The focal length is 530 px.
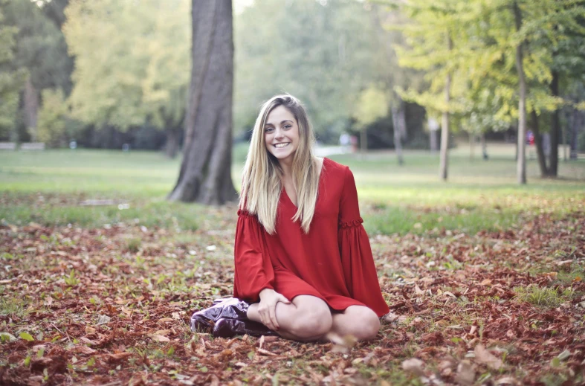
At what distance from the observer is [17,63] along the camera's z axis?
3844cm

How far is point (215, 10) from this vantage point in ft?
35.9

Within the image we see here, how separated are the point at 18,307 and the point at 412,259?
404 cm

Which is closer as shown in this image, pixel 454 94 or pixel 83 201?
pixel 83 201

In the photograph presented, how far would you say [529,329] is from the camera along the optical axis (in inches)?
136

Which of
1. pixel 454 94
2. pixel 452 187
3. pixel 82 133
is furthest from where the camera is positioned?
pixel 82 133

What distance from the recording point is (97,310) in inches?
172

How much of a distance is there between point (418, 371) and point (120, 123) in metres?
34.1

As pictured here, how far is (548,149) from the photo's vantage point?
16328 mm

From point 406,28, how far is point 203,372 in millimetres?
14347

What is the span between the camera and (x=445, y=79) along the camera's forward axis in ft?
54.2

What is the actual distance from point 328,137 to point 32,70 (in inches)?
1053

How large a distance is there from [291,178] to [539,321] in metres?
1.99

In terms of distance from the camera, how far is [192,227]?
8.55 m

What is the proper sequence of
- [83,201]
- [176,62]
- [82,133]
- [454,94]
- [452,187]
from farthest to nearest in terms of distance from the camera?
[82,133] → [176,62] → [454,94] → [452,187] → [83,201]

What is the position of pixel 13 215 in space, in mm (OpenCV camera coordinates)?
(-4535, 363, 8633)

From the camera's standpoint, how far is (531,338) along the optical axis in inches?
132

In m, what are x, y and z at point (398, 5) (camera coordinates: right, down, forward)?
(2.88, -5.07, 14.35)

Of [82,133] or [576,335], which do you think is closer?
[576,335]

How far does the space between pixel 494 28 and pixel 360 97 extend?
18.6 m

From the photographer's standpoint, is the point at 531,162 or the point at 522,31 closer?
the point at 522,31

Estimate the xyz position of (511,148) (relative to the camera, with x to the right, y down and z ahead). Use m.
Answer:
(11.67, -2.38, 28.34)

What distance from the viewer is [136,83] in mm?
32844
